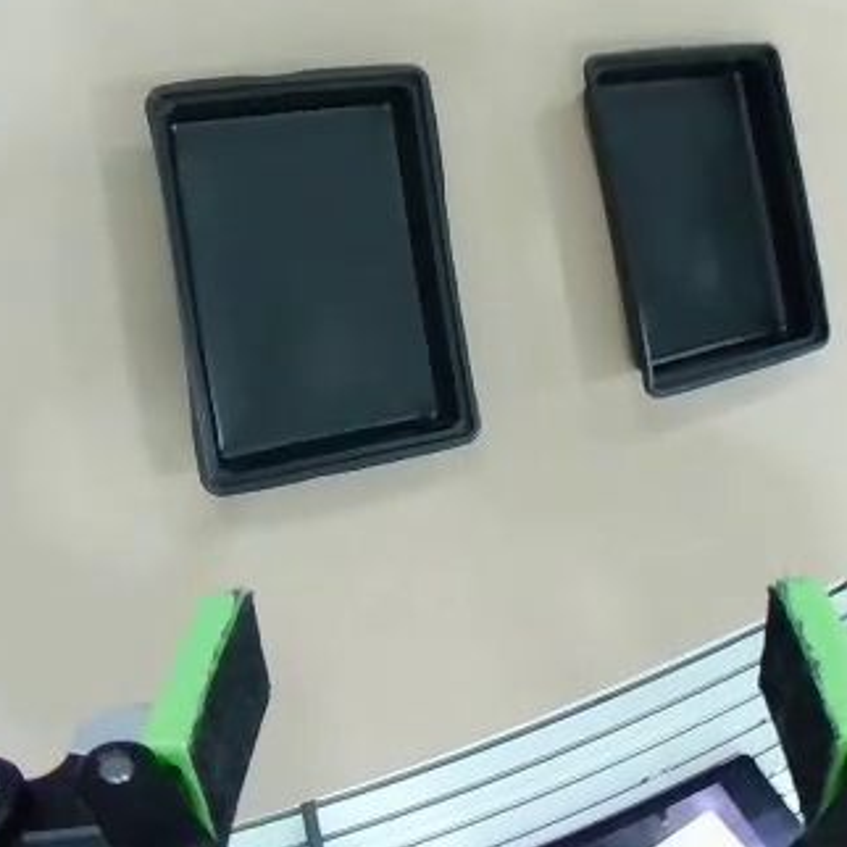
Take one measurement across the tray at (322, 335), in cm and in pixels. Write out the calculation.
Real size ≈ 19.0 cm
Opposite edges: (285, 76), (342, 469)
Apparent size = √((342 − 285)² + (469 − 76)²) = 397 px
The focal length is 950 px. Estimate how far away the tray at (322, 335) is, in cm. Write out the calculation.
Depth = focal length × real size / apparent size = 950 × 19.0 / 397 = 45.5 cm
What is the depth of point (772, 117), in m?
0.556
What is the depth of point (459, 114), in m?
0.499
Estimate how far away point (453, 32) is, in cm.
49.7
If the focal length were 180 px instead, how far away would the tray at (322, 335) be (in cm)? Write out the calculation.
Depth = focal length × real size / apparent size = 180 × 19.0 / 397 = 8.6 cm
